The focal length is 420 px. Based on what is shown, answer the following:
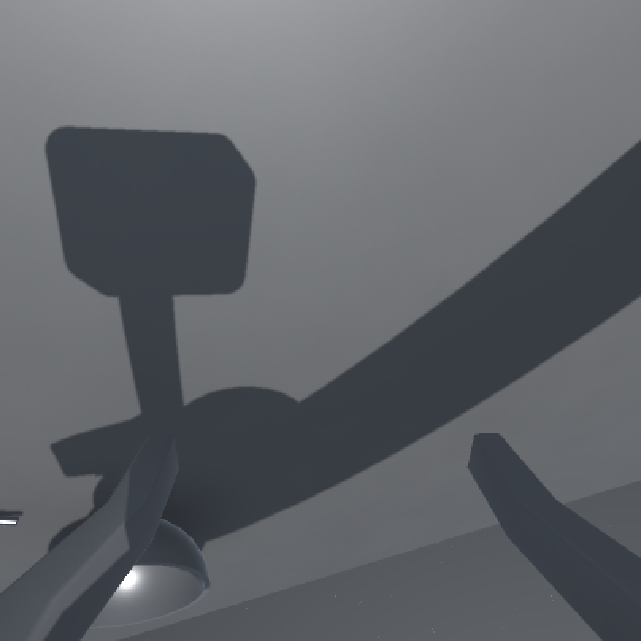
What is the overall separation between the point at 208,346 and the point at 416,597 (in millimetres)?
609

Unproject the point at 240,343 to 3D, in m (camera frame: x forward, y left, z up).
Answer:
(0.147, 0.029, -0.008)

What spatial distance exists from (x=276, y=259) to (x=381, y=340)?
0.189 ft

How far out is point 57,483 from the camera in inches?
6.78

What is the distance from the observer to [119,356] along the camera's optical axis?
0.450 feet

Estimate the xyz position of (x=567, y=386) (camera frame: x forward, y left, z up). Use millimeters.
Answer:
(220, -124, -34)

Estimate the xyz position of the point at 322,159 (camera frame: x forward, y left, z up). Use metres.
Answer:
(0.114, 0.000, 0.042)

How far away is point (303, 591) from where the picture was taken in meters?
0.613

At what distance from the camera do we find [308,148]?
0.364ft

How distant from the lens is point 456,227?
0.139 meters

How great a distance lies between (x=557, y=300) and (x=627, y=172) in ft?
0.166

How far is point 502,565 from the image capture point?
0.595 meters

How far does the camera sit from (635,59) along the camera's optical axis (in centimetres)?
12.0

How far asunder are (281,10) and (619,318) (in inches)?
7.19

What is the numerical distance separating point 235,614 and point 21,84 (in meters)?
0.723

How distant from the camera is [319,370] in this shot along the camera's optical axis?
167mm

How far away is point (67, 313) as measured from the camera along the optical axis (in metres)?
0.122

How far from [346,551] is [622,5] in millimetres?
316
